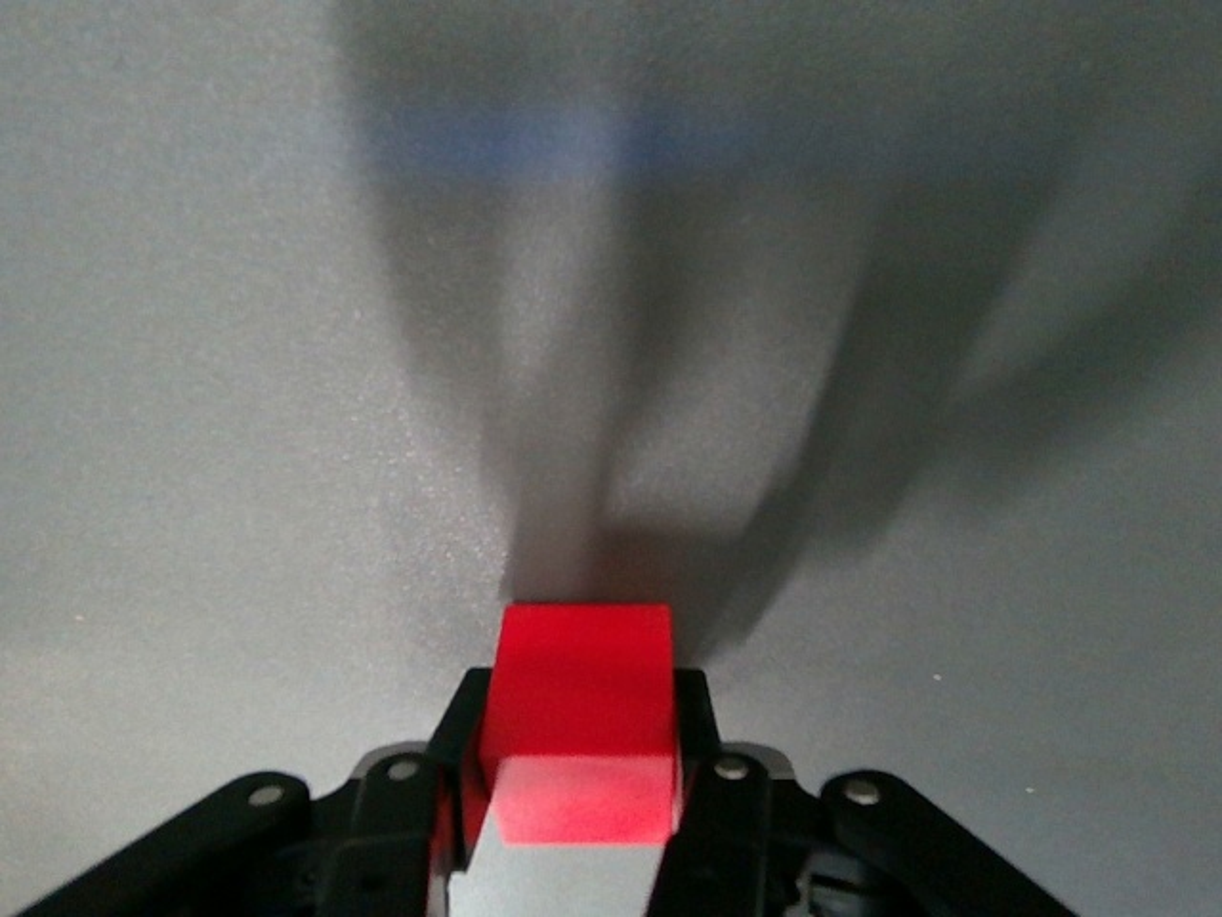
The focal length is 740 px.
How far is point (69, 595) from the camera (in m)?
0.166
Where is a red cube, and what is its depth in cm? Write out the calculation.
Pixel: (581, 723)
Edge pixels: (571, 604), (571, 845)
Size in the image = 845 - 604 = 241 px
Real size ≈ 4.8 cm
Depth = focal length × real size / size in the image = 740 × 4.8 / 241 = 14.7 cm
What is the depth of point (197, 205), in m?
0.110
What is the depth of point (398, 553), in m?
0.150
